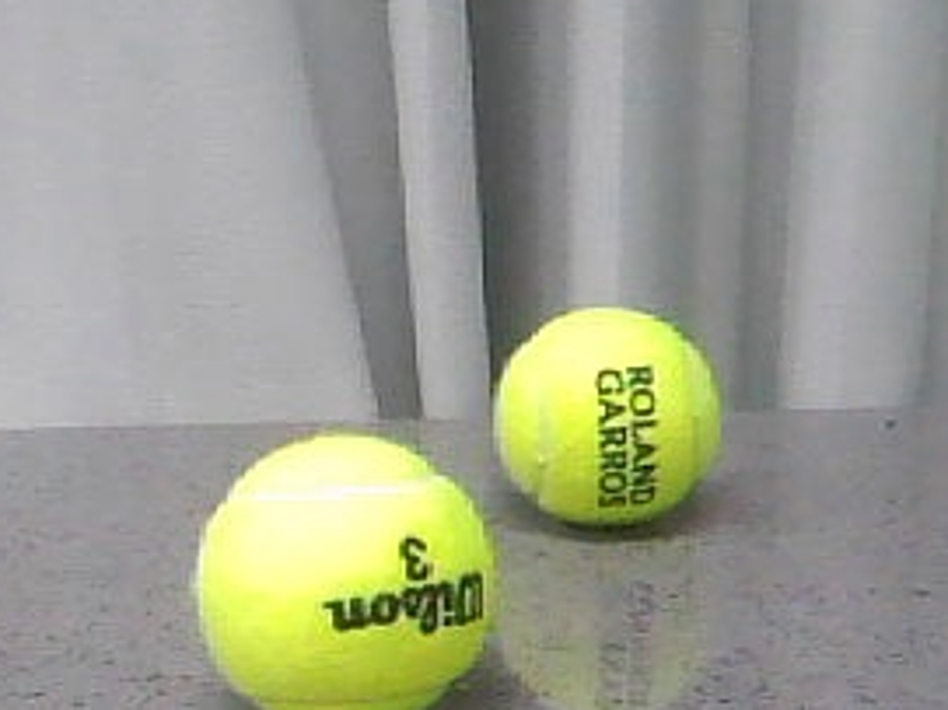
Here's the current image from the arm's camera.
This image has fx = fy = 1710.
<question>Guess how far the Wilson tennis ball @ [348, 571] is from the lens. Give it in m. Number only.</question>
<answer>0.36</answer>
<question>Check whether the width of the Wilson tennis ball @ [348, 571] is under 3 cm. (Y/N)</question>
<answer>N</answer>
